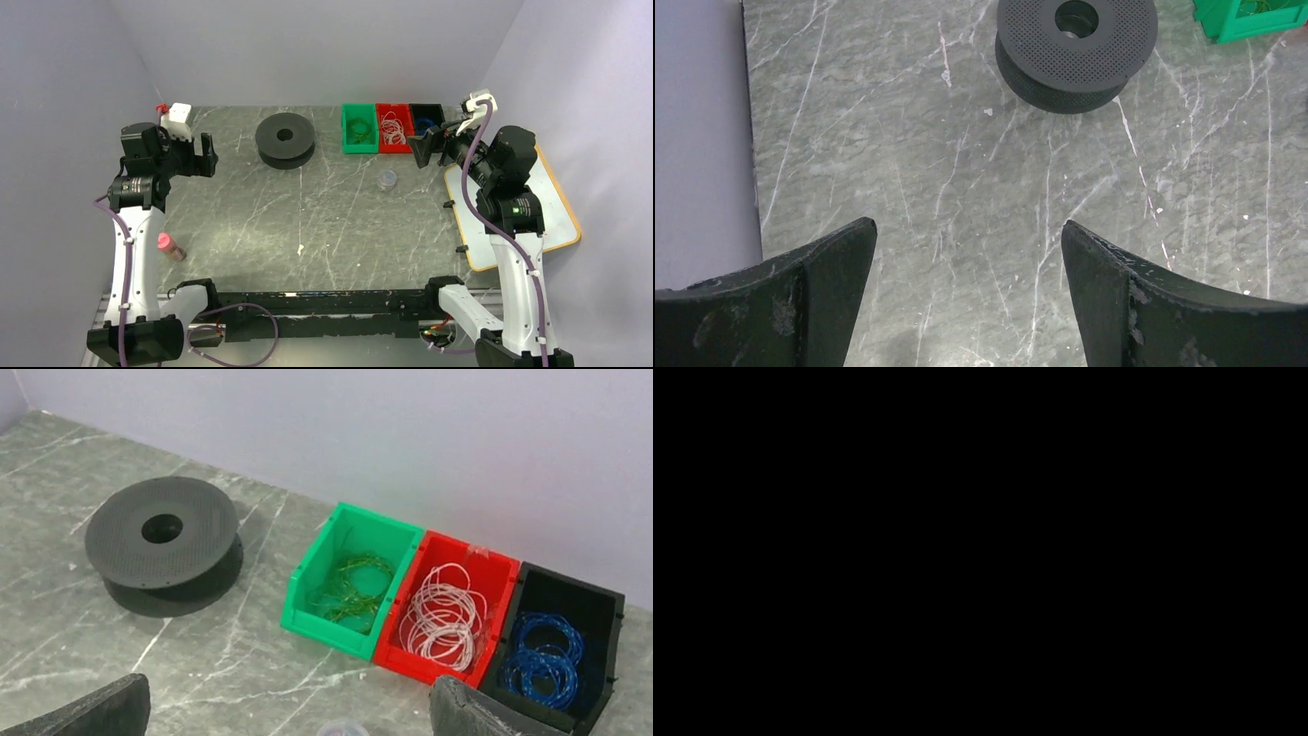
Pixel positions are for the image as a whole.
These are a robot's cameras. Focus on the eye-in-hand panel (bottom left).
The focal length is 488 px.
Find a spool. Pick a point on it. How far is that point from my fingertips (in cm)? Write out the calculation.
Where the fingertips would meet: at (289, 685), depth ≈ 14.9 cm
Spool: at (162, 531), depth ≈ 66.3 cm
Ahead = object depth − fingertip depth = 66.3 − 14.9 = 51.4 cm
Right of the fingertips ≈ -19.2 cm
Down from the fingertips ≈ -14.5 cm
Distance = √(ahead² + right² + down²) = √(51.4² + (-19.2)² + (-14.5)²) = 56.8 cm
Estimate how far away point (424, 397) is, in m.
0.570
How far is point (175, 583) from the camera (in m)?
0.588
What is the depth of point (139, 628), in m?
0.634
